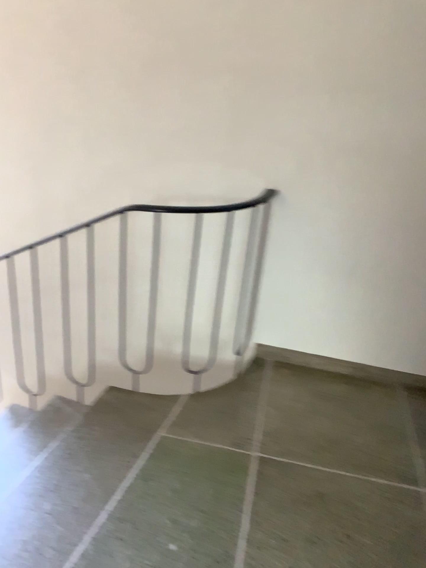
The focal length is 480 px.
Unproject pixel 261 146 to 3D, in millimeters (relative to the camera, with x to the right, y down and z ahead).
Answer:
(223, -591, 2137)

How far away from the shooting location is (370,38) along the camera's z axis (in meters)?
1.89

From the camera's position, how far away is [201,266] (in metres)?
2.44

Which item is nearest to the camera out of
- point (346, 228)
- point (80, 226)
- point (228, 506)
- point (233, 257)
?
point (228, 506)

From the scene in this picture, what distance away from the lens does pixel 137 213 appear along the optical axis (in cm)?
220

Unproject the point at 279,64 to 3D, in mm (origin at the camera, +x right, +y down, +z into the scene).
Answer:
(280, -887, 1975)

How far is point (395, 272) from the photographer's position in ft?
7.33

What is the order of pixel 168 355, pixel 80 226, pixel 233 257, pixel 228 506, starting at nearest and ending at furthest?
pixel 228 506, pixel 80 226, pixel 233 257, pixel 168 355

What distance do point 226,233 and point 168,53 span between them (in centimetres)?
85

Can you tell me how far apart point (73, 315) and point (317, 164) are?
1577 millimetres

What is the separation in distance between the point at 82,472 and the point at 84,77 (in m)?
1.70

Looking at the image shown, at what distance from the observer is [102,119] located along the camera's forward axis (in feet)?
7.33

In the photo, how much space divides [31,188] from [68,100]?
0.52 metres

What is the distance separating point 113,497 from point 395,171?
1.73m

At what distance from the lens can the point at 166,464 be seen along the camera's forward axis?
73.8 inches

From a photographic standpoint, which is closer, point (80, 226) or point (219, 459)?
point (219, 459)

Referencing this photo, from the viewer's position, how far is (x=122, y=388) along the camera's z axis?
8.02 feet

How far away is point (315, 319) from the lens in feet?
8.02

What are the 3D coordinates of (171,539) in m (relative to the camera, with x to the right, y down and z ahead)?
(-0.14, 0.87, 1.58)

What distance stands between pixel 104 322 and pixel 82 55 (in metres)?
1.39

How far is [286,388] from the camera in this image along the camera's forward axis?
2.36 meters

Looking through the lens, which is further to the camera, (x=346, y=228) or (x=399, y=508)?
(x=346, y=228)

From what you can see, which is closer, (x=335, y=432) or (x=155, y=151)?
(x=335, y=432)
